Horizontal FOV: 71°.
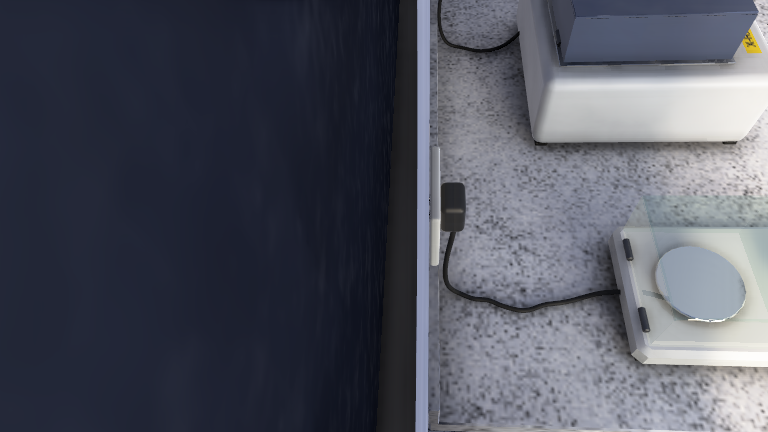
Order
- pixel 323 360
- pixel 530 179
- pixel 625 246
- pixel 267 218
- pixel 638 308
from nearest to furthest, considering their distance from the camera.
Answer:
pixel 267 218 → pixel 638 308 → pixel 625 246 → pixel 323 360 → pixel 530 179

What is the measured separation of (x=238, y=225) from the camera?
39.8 centimetres

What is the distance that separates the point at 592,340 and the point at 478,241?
0.18 meters

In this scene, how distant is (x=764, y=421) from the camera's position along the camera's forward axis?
22.75 inches

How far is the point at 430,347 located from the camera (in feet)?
1.92

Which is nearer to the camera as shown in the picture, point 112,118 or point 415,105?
point 112,118

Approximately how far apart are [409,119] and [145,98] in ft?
6.05

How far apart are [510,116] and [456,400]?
0.45 m

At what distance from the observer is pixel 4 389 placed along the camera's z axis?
17.9 cm

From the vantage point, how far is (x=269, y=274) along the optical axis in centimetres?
47.6

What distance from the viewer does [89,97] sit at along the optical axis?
0.22m

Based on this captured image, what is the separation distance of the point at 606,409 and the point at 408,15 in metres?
2.14

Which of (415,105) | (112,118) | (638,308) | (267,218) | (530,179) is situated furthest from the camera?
(415,105)

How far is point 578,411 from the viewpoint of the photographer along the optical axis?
0.60 m

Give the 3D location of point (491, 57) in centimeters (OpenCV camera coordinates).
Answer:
(18.3, -27.0, 91.9)

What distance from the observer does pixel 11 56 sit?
18.2cm

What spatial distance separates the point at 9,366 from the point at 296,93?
1.409 feet

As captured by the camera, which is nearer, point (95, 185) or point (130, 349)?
point (95, 185)

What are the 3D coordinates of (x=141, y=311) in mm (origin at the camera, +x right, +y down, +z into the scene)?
(-119, 47, 265)

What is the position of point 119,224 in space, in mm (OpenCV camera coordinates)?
(-120, 4, 245)

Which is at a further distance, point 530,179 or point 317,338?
point 530,179

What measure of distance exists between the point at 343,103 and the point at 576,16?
1.249 feet

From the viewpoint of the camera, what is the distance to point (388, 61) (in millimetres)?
1830
